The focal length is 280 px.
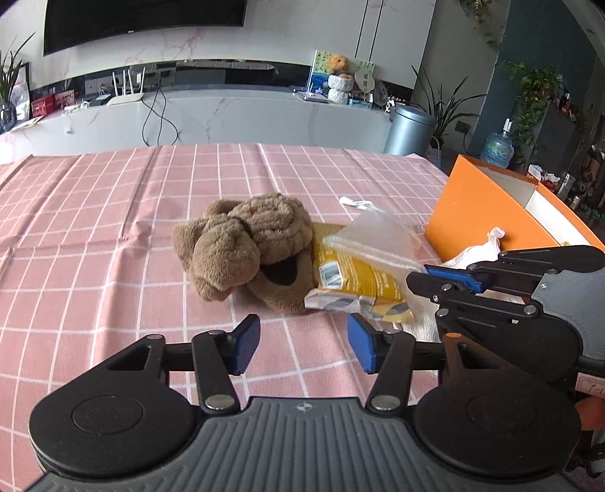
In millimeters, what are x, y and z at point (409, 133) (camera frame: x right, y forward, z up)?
(576, 1374, 651)

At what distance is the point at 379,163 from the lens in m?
0.51

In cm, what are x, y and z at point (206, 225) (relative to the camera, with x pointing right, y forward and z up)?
(-7.4, 20.3, 2.1)

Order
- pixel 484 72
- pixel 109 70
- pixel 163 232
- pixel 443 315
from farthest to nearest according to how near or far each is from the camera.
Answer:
pixel 484 72 → pixel 109 70 → pixel 163 232 → pixel 443 315

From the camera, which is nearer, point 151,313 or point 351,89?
point 151,313

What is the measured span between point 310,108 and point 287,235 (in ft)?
4.50

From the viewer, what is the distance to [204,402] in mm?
60

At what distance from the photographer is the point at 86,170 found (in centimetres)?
34.5

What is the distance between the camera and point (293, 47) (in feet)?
4.30

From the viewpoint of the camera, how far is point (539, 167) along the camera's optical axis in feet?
6.18

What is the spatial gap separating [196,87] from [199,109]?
0.775 feet

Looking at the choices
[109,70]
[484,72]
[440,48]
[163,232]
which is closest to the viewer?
[163,232]

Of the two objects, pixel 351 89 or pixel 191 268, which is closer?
pixel 191 268

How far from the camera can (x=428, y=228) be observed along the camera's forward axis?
33.5 centimetres

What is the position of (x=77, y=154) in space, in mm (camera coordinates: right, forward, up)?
(-1248, 1104, 542)

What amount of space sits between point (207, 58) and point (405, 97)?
132.5cm

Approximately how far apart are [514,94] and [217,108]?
245.7 cm

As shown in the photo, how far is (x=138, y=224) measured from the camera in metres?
0.27

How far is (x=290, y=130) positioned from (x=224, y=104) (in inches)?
15.29

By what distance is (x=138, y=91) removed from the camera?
3.824 feet

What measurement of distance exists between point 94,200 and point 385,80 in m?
1.85

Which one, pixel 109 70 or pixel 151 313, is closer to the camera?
pixel 151 313

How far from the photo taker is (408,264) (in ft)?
0.74
